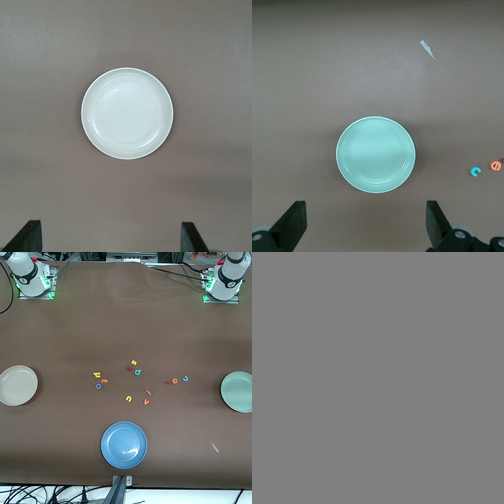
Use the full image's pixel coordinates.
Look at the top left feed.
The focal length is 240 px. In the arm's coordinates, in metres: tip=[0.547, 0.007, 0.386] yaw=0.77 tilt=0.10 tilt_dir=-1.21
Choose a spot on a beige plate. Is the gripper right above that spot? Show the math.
Beige plate: pixel (127, 113)
Where the gripper would land: (128, 132)
Error right in the picture ≈ -0.002 m
Error up in the picture ≈ 0.044 m
Picture right, in the arm's axes = (cos(yaw), sin(yaw)) = (cos(0.77), sin(0.77)) = (0.718, 0.696)
Picture up, in the arm's axes = (-sin(yaw), cos(yaw)) = (-0.696, 0.718)
Move = error right · picture right + error up · picture up = -0.002 · (0.718, 0.696) + 0.044 · (-0.696, 0.718) = (-0.032, 0.030) m
Target = tip + move = (0.547, 0.007) + (-0.032, 0.030) = (0.515, 0.037) m
Distance to move = √((-0.032)² + 0.030²) = 0.044 m
Lined up (within 0.02 m)? 0.044 ≥ 0.02, so no
